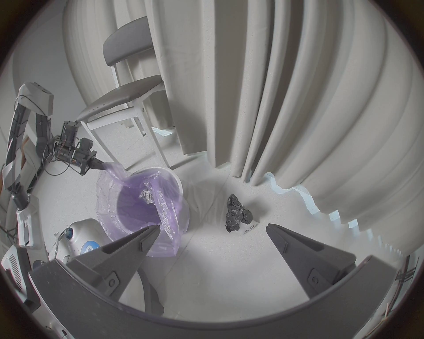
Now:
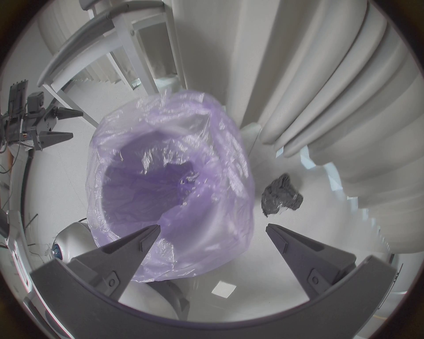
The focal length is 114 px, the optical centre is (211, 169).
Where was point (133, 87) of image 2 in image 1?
[143, 134]
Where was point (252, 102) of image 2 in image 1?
[218, 149]
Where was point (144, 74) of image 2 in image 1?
[149, 133]
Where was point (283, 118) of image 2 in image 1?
[237, 157]
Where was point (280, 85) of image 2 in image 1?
[235, 135]
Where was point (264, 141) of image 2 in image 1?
[232, 175]
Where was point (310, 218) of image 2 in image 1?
hidden
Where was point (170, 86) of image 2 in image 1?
[170, 135]
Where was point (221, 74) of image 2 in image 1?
[199, 131]
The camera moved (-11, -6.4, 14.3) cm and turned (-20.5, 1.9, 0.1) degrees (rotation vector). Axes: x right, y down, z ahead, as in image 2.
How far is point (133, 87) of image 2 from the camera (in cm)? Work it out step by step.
Match in image 1: (143, 134)
Lens distortion: too large to triangulate
Estimated depth ≈ 54.6 cm
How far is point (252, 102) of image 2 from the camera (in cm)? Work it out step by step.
Match in image 1: (218, 149)
Lens distortion: too large to triangulate
Estimated depth ≈ 30.3 cm
